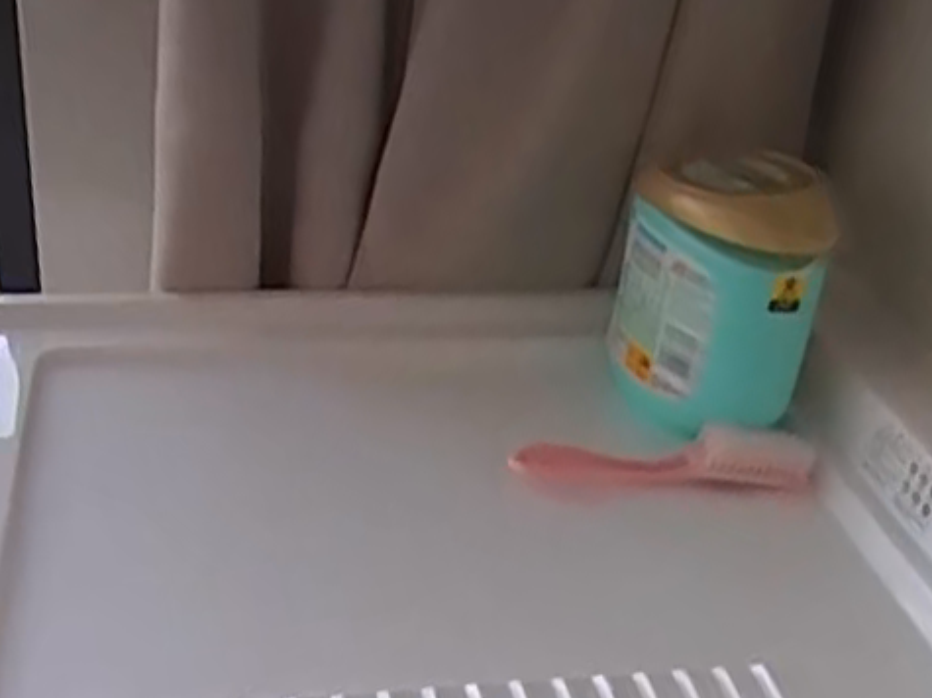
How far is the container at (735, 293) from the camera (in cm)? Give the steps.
Edge pixels: (693, 156), (693, 434)
Real size across the view ≈ 18.5 cm
Apparent size = 434 − 156 = 278 px
Focal length ≈ 1260 px
Depth = focal length × real size ÷ apparent size = 1260 × 18.5 ÷ 278 = 83.8 cm
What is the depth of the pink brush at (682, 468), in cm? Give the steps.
Edge pixels: (509, 456), (815, 464)
Real size across the view ≈ 19.3 cm
Apparent size = √((815 − 509)² + (464 − 456)²) = 306 px
Depth = focal length × real size ÷ apparent size = 1260 × 19.3 ÷ 306 = 79.5 cm
